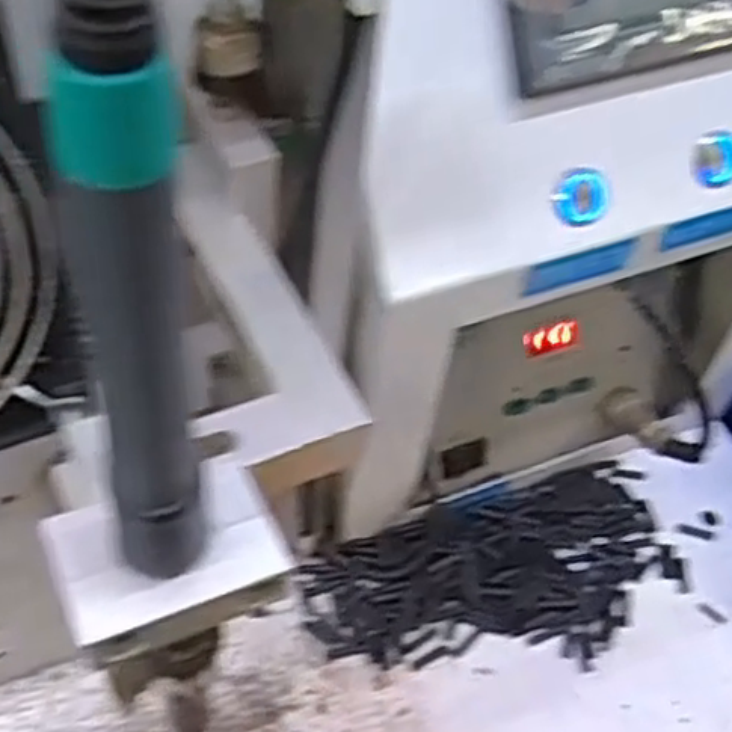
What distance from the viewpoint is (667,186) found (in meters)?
0.33

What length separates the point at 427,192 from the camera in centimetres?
29.4

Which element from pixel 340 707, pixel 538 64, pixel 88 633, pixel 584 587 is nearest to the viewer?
pixel 88 633

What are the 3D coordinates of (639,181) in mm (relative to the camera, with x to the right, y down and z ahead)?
(84, -56, 322)

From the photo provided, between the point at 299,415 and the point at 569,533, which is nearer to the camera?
the point at 299,415

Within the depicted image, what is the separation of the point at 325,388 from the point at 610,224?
0.14 m

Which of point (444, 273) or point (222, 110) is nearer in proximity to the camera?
point (222, 110)

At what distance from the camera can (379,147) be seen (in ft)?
0.94

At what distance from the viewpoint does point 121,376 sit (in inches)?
5.81

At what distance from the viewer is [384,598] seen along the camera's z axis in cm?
39.9

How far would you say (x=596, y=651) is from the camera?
0.40 m

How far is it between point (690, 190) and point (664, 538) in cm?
16.3

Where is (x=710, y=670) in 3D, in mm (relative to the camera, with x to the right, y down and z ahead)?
(132, 117, 398)

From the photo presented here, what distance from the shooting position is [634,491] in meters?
0.45

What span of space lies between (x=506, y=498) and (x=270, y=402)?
0.23 meters

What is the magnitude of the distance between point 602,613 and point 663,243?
0.497ft

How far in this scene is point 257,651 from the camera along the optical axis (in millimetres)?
382

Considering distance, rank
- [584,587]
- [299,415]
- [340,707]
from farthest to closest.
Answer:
[584,587] > [340,707] > [299,415]

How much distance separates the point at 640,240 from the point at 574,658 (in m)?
0.16

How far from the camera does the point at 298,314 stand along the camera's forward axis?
0.24 m

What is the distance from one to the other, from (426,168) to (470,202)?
0.02 metres

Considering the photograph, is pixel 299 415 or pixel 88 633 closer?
pixel 88 633

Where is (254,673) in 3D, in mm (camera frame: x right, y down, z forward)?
(-41, 115, 379)
